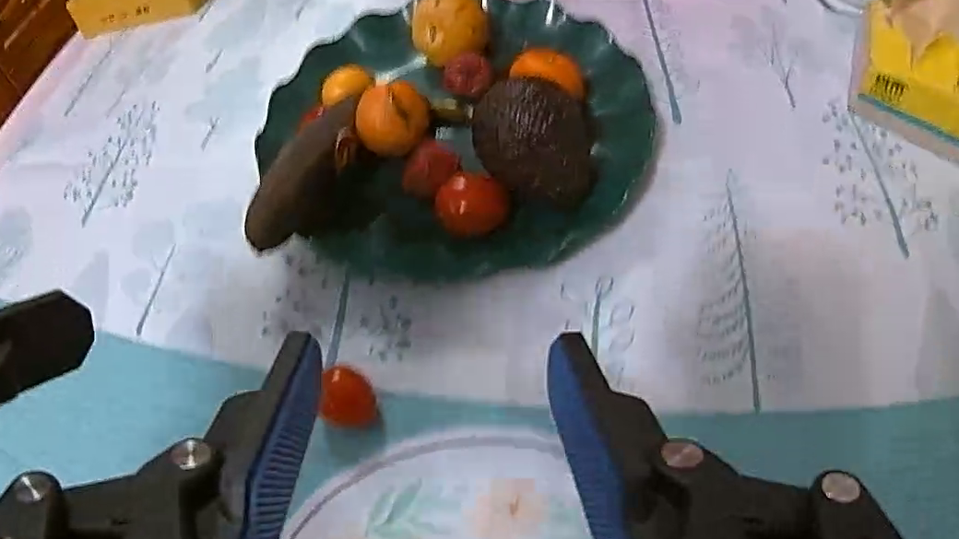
From the camera's view, can you rule out the long brown fruit @ 299,176 being to the left of the dark avocado? no
Would denying that the dark avocado is to the right of the long brown fruit @ 299,176 be a mistake? yes
If the dark green scalloped plate @ 631,136 were slid sideways to the farther side edge of the photo, which edge would it reach, right or left? left
Mirror this picture across its vertical midline: is the dark green scalloped plate @ 631,136 now left or right of centre? left
